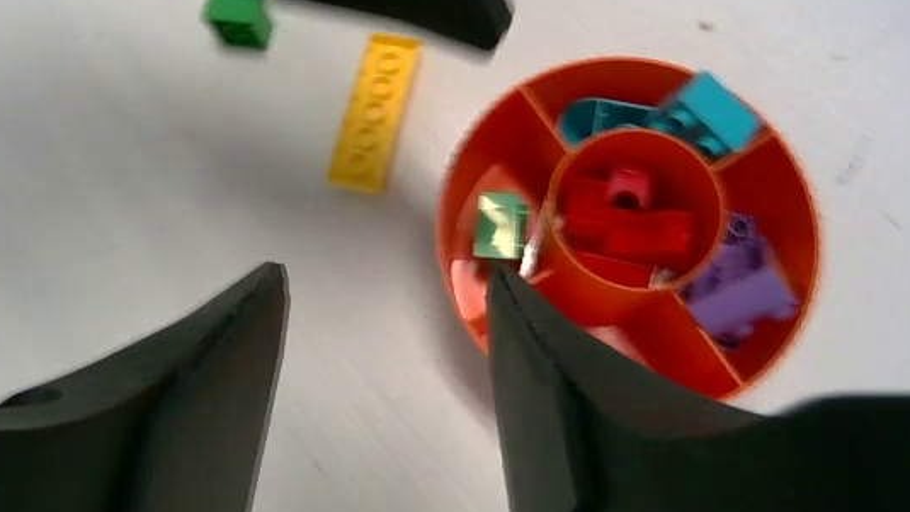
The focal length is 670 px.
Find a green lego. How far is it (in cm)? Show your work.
Location: (237, 16)
Opposite edges: (204, 16), (269, 20)
Span in pixels = √((269 − 204)² + (20 − 16)²) = 65 px
True span ≈ 3.7 cm
Depth = focal length × true span ÷ span in pixels = 670 × 3.7 ÷ 65 = 38.1 cm
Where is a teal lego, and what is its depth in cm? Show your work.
Location: (703, 114)
Opposite edges: (674, 95), (736, 151)
Span in pixels = √((736 − 674)² + (151 − 95)²) = 84 px
True span ≈ 3.3 cm
Depth = focal length × true span ÷ span in pixels = 670 × 3.3 ÷ 84 = 26.3 cm
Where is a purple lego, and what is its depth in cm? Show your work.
Location: (740, 290)
Opposite edges: (689, 305), (772, 259)
Span in pixels = √((772 − 689)² + (305 − 259)²) = 95 px
True span ≈ 3.5 cm
Depth = focal length × true span ÷ span in pixels = 670 × 3.5 ÷ 95 = 24.7 cm
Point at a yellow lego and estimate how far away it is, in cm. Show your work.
Location: (358, 162)
Opposite edges: (349, 105), (400, 118)
Span in pixels = √((400 − 349)² + (118 − 105)²) = 53 px
True span ≈ 3.1 cm
Depth = focal length × true span ÷ span in pixels = 670 × 3.1 ÷ 53 = 39.2 cm
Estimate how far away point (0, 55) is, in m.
0.436
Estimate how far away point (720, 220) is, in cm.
23.5
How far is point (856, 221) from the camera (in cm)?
34.4
